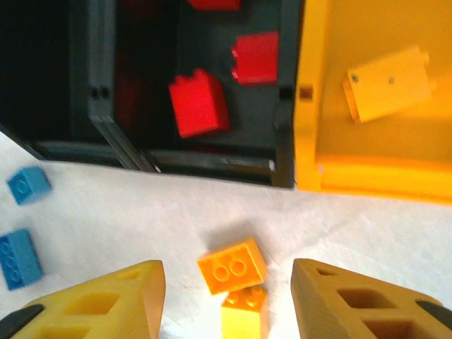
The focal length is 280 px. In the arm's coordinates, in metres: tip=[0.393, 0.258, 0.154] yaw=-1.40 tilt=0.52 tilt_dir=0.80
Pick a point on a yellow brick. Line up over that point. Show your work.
Yellow brick: at (245, 306)
Going straight down, the gripper lands at: (281, 205)
Error right in the image ~ -0.025 m
Error up in the image ~ -0.074 m
Image right, in the arm's axes = (cos(yaw), sin(yaw)) = (cos(-1.40), sin(-1.40)) = (0.170, -0.985)
Image up, in the arm's axes = (-sin(yaw), cos(yaw)) = (0.985, 0.170)
Move = error right * image right + error up * image up = -0.025 * (0.170, -0.985) + (-0.074) * (0.985, 0.170) = (-0.077, 0.012) m
Goal = tip + move = (0.393, 0.258) + (-0.077, 0.012) = (0.316, 0.270) m
Length of the move = sqrt((-0.077)**2 + 0.012**2) = 0.078 m
Lined up already (within 0.02 m)? 0.078 >= 0.02, so no
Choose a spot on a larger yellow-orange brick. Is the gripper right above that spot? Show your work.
Larger yellow-orange brick: at (234, 268)
Going straight down, the gripper lands at: (281, 205)
Error right in the image ~ -0.035 m
Error up in the image ~ -0.048 m
Image right, in the arm's axes = (cos(yaw), sin(yaw)) = (cos(-1.40), sin(-1.40)) = (0.170, -0.985)
Image up, in the arm's axes = (-sin(yaw), cos(yaw)) = (0.985, 0.170)
Move = error right * image right + error up * image up = -0.035 * (0.170, -0.985) + (-0.048) * (0.985, 0.170) = (-0.053, 0.026) m
Goal = tip + move = (0.393, 0.258) + (-0.053, 0.026) = (0.340, 0.284) m
Length of the move = sqrt((-0.053)**2 + 0.026**2) = 0.059 m
Lined up (within 0.02 m)? 0.059 >= 0.02, so no
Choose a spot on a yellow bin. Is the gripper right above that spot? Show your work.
Yellow bin: at (396, 155)
Going straight down, the gripper lands at: (281, 205)
Error right in the image ~ 0.079 m
Error up in the image ~ 0.039 m
Image right, in the arm's axes = (cos(yaw), sin(yaw)) = (cos(-1.40), sin(-1.40)) = (0.170, -0.985)
Image up, in the arm's axes = (-sin(yaw), cos(yaw)) = (0.985, 0.170)
Move = error right * image right + error up * image up = 0.079 * (0.170, -0.985) + 0.039 * (0.985, 0.170) = (0.052, -0.071) m
Goal = tip + move = (0.393, 0.258) + (0.052, -0.071) = (0.445, 0.187) m
Length of the move = sqrt(0.052**2 + (-0.071)**2) = 0.088 m
Lined up (within 0.02 m)? 0.088 >= 0.02, so no
